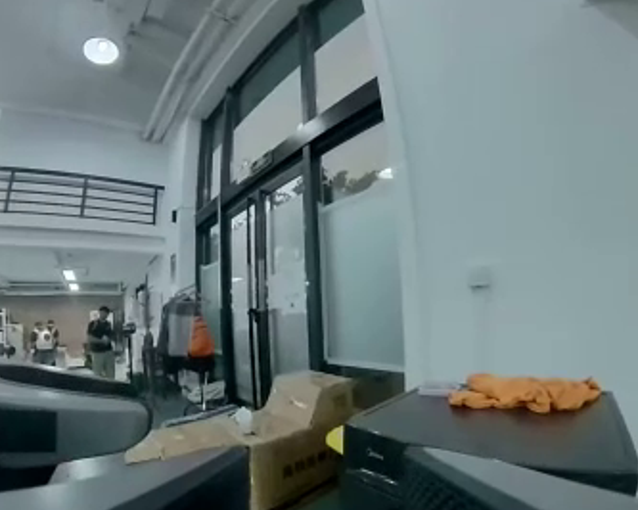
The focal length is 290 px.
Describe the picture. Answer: A tilted indoor view shows tall dark-framed glass doors, a cardboard box, an orange cloth on a black surface, and people in the background beneath a railed balcony.
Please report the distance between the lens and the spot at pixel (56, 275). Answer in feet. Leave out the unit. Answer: 13.9
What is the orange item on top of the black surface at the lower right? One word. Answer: Cloth
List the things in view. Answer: Cardboard box, orange cloth, glass doors, clothes rack, people, railing, ceiling lights
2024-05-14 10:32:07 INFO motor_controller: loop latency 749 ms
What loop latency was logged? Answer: 749 ms
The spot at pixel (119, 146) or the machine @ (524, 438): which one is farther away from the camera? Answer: spot at pixel (119, 146)
